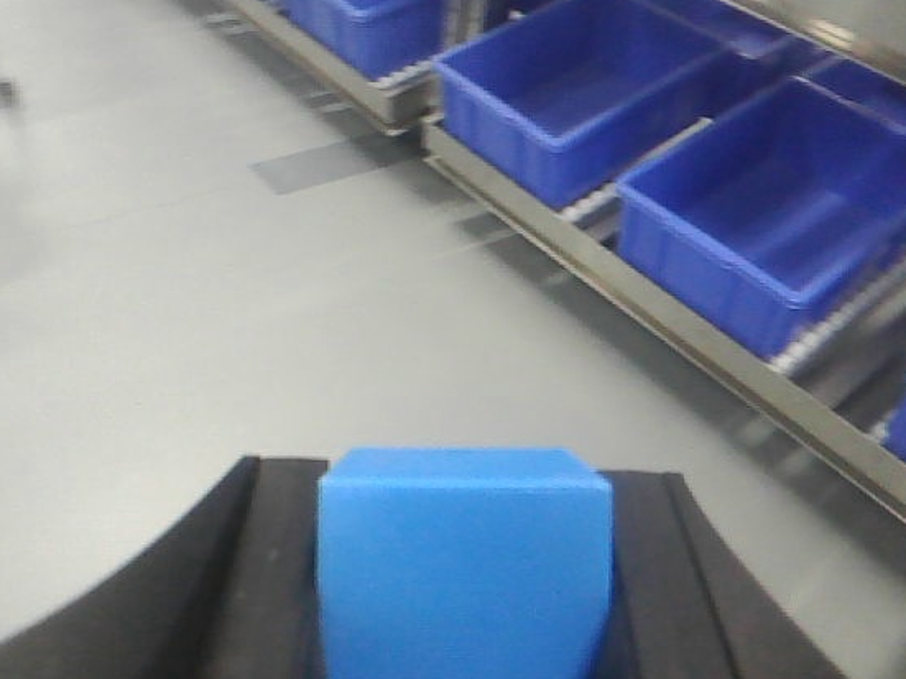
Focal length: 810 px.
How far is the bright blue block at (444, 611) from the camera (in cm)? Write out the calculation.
Physical size ≈ 3.5 cm
Endpoints: (319, 611), (607, 613)
Size in the image = √((607 - 319)² + (613 - 611)²) = 288 px
Distance from the camera = focal length × physical size / size in the image = 810 × 3.5 / 288 = 9.8 cm
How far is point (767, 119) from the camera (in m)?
1.493
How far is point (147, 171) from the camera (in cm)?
182.5
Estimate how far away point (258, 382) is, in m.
1.433
